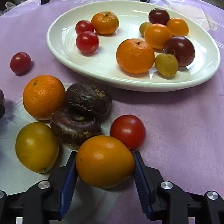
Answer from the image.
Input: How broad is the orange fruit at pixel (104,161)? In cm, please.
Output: 3.7
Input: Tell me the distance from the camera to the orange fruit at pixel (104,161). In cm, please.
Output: 9.3
